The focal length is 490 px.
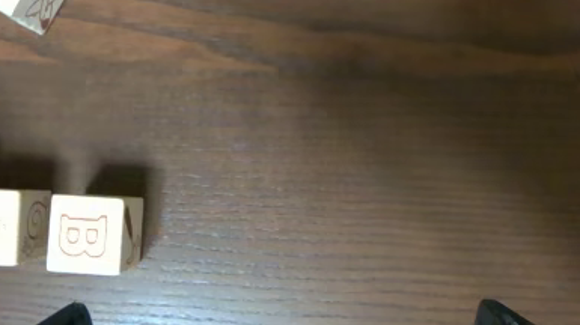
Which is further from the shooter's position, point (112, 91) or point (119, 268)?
point (112, 91)

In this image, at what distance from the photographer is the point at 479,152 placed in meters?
0.220

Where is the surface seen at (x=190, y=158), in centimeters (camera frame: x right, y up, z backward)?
(-4.5, 0.2, -22.1)

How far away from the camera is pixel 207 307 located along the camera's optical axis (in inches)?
8.55

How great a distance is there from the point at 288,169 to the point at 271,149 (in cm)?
1.2

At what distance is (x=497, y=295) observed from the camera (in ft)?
0.711

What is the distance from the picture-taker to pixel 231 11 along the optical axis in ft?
0.737

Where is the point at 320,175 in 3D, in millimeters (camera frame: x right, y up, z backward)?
(13, -6, -220)

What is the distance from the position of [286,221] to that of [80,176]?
0.097 metres

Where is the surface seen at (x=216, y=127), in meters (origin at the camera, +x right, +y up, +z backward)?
(-0.034, 0.016, -0.222)

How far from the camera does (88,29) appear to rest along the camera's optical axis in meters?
0.225

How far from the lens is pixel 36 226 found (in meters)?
0.205

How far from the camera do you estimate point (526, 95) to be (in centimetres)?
22.2

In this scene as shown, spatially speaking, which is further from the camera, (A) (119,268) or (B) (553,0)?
(B) (553,0)

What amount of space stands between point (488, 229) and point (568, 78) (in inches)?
3.02

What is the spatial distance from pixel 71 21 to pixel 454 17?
0.579ft

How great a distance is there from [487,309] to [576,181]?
6.19 inches

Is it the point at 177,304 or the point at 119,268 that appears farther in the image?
the point at 177,304

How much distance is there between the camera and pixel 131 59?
0.224 metres

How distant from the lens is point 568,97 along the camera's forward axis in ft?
0.727

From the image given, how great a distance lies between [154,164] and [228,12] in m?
0.078
